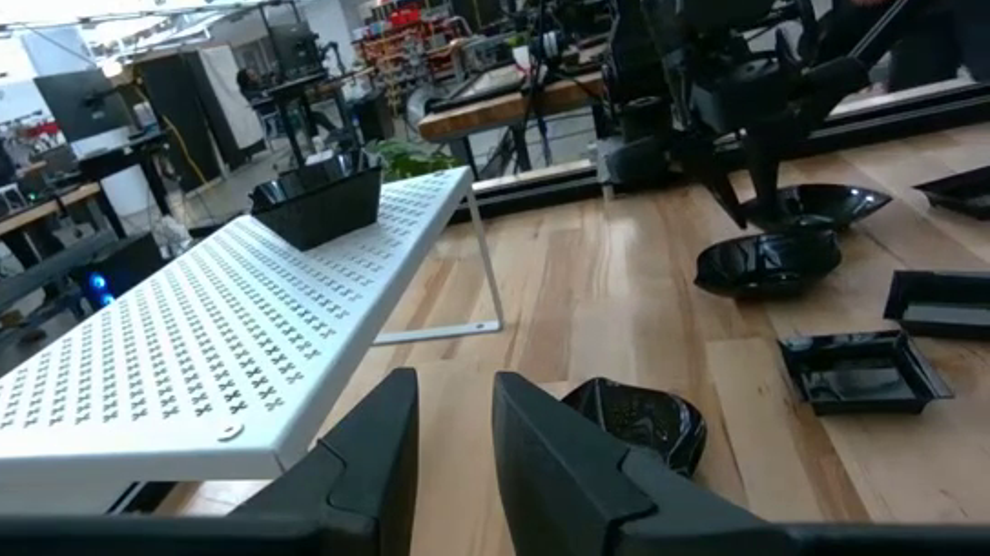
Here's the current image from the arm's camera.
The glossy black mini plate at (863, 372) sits 315 millimeters from the gripper's fingertips.
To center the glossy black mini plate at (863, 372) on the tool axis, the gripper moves 235 millimeters right and 91 millimeters down.
